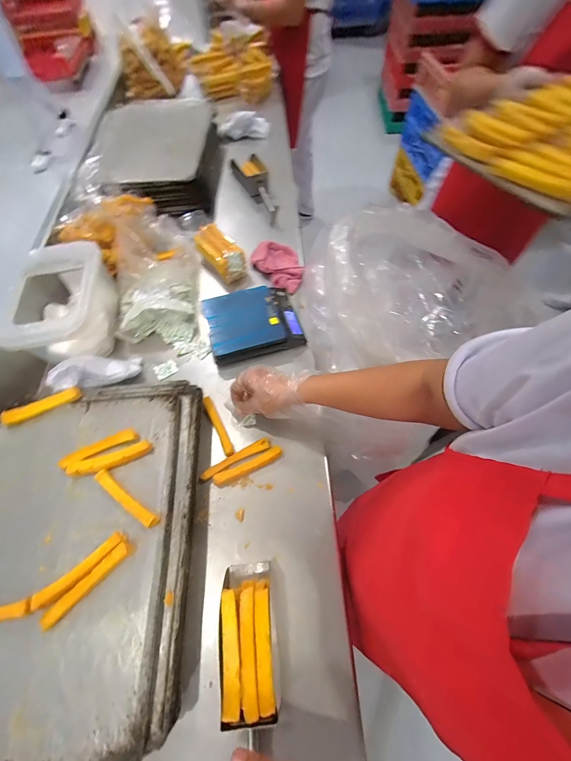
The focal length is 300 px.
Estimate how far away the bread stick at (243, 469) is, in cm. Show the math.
Opposite edges: (214, 484), (282, 449)
Actual span ≈ 13.4 cm
Span in pixels = √((282 − 214)² + (484 − 449)²) = 76 px
Distance from the camera = focal length × actual span ÷ span in pixels = 300 × 13.4 ÷ 76 = 52.9 cm
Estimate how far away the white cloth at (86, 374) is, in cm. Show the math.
Opposite edges: (45, 376), (142, 367)
Actual span ≈ 19.0 cm
Span in pixels = √((142 − 45)² + (376 − 367)²) = 97 px
Distance from the camera = focal length × actual span ÷ span in pixels = 300 × 19.0 ÷ 97 = 58.8 cm
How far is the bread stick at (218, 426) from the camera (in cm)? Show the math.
Opposite edges: (204, 396), (231, 455)
Actual span ≈ 12.0 cm
Span in pixels = √((231 − 204)² + (455 − 396)²) = 65 px
Distance from the camera = focal length × actual span ÷ span in pixels = 300 × 12.0 ÷ 65 = 55.4 cm
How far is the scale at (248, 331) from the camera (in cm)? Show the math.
Opposite edges: (209, 335), (295, 312)
Actual span ≈ 19.2 cm
Span in pixels = √((295 − 209)² + (335 − 312)²) = 89 px
Distance from the camera = focal length × actual span ÷ span in pixels = 300 × 19.2 ÷ 89 = 64.7 cm
